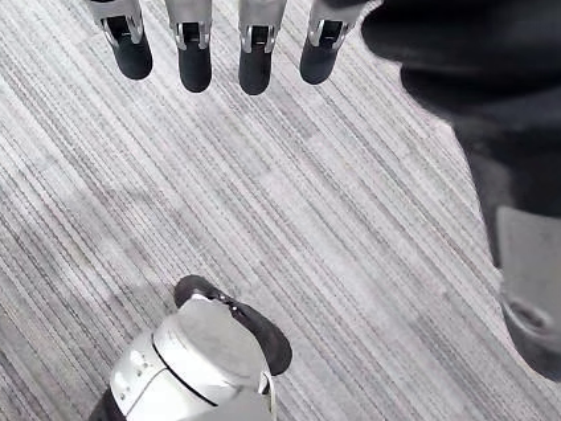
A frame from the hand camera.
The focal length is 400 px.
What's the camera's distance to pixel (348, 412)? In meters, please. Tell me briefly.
It's roughly 0.590 metres from the lens.

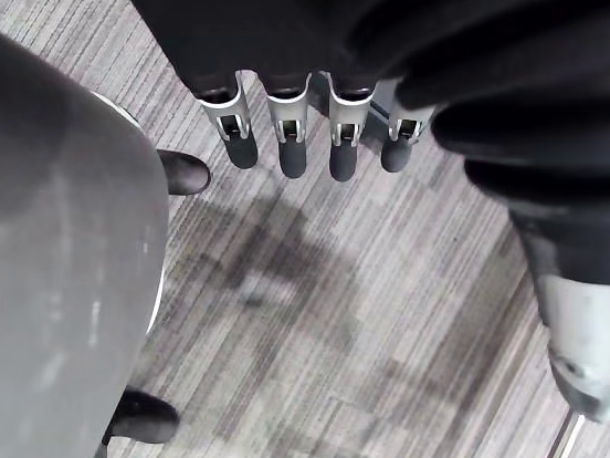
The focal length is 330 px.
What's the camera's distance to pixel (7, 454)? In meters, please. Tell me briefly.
It's roughly 0.105 metres from the lens.

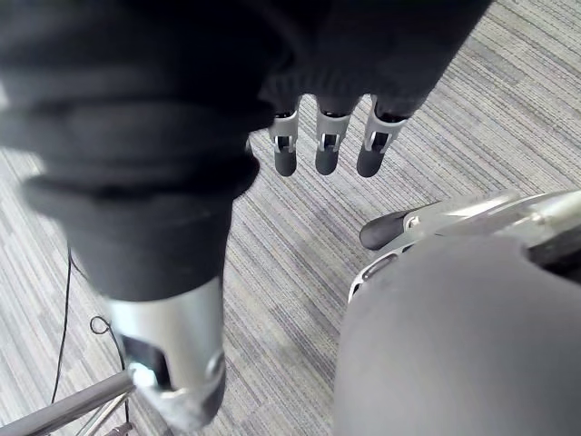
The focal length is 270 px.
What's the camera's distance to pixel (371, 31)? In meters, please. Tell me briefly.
It's roughly 0.060 metres from the lens.

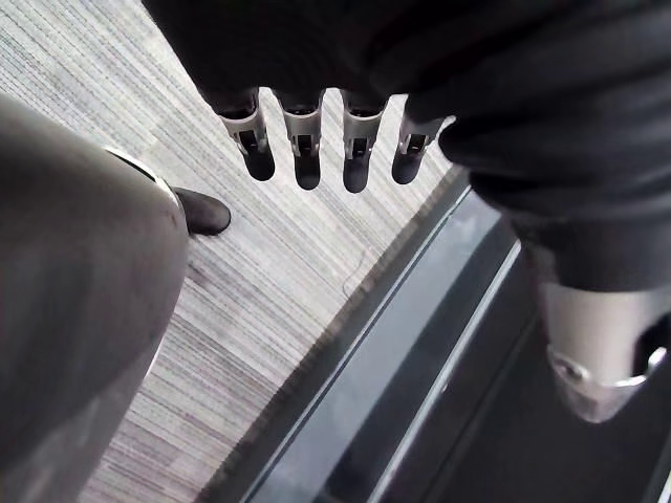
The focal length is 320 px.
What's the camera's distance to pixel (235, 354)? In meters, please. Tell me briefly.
It's roughly 0.586 metres from the lens.

